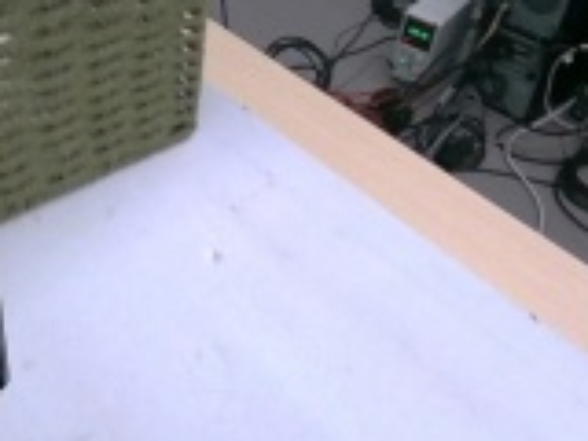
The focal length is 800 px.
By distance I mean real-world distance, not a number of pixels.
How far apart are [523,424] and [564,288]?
101 mm

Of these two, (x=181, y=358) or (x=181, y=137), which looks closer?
(x=181, y=358)

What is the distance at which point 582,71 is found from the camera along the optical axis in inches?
63.98

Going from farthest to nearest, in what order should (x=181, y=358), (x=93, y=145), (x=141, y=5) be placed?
(x=93, y=145) → (x=141, y=5) → (x=181, y=358)

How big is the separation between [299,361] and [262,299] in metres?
0.037

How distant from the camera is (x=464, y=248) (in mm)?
426

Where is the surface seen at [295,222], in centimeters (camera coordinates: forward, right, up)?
(40.3, 0.0, -0.1)

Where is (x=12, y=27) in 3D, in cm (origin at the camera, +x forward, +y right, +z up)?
(31.0, -11.2, 7.7)

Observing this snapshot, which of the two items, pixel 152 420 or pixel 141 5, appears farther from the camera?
pixel 141 5

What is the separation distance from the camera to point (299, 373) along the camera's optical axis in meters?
0.335

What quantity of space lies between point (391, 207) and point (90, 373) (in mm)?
197

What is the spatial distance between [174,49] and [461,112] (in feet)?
4.131

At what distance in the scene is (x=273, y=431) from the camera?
312 mm

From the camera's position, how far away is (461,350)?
35.7 centimetres

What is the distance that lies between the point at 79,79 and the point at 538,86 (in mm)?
1393

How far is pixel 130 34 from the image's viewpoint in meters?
0.363

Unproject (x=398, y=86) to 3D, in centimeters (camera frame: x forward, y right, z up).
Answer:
(172.1, 21.6, 28.3)

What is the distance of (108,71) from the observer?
1.199ft

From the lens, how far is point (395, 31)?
75.36 inches

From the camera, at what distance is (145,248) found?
0.375m

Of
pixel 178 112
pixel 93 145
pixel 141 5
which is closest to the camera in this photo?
pixel 141 5

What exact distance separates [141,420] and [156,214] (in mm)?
119

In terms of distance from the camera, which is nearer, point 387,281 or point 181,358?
point 181,358
